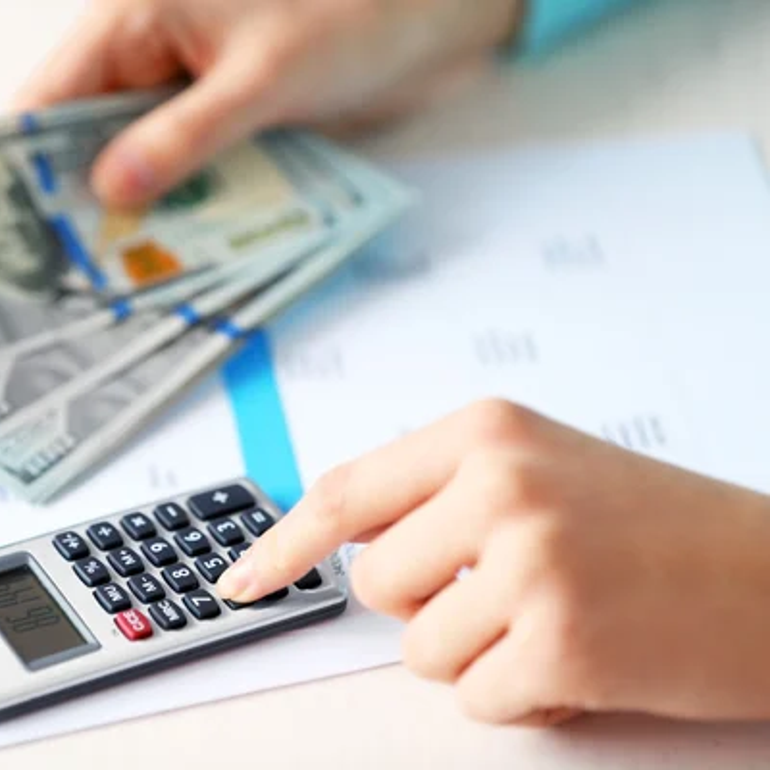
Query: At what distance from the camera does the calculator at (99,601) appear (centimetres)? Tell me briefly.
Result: The camera sees the calculator at (99,601) at a depth of 54.8 centimetres.
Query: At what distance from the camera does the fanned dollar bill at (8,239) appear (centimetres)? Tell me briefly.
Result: The camera sees the fanned dollar bill at (8,239) at a depth of 66.1 centimetres.
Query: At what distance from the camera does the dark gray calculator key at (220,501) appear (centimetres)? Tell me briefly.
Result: The camera sees the dark gray calculator key at (220,501) at a depth of 57.7 centimetres.
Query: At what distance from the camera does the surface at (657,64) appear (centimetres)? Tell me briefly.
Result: The camera sees the surface at (657,64) at a depth of 74.3 centimetres.
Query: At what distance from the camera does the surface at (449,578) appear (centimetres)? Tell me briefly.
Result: The camera sees the surface at (449,578) at a depth of 52.9 centimetres.
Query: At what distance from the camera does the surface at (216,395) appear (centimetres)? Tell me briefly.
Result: The camera sees the surface at (216,395) at a depth of 63.1 centimetres.
